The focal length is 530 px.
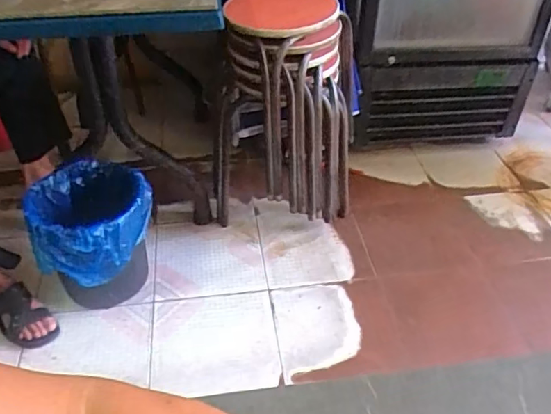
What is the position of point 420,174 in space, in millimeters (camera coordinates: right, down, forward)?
(484, -107, 1761)

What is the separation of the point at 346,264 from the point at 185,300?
442 millimetres

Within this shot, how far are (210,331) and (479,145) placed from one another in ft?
3.675

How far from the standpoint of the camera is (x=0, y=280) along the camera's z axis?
4.175 ft

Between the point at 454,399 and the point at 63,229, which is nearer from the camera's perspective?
the point at 454,399

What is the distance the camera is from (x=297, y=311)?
4.427ft

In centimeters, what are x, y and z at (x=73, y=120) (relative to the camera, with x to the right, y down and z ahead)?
(-80.3, -34.8, 212.0)

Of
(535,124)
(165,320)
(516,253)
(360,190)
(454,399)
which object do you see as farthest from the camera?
(535,124)

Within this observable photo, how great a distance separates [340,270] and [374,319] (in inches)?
6.25

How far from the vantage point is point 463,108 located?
1.755 meters

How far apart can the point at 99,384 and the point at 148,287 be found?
110.1 cm

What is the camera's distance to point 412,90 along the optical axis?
5.528 feet

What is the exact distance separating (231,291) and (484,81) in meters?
1.040

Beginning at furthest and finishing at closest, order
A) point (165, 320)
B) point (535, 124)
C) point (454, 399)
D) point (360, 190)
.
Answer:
point (535, 124) → point (360, 190) → point (165, 320) → point (454, 399)

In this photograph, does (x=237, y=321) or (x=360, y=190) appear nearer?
(x=237, y=321)

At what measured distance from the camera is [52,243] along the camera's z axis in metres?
1.168

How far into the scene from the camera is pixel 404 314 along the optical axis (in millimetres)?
1366

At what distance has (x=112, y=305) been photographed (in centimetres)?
134.6

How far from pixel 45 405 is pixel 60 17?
823 mm

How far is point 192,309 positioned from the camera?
1.363m

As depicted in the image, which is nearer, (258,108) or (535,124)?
(258,108)

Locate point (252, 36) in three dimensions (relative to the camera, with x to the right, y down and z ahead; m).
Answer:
(-0.052, -0.387, 1.196)

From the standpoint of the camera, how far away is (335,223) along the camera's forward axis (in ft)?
5.196
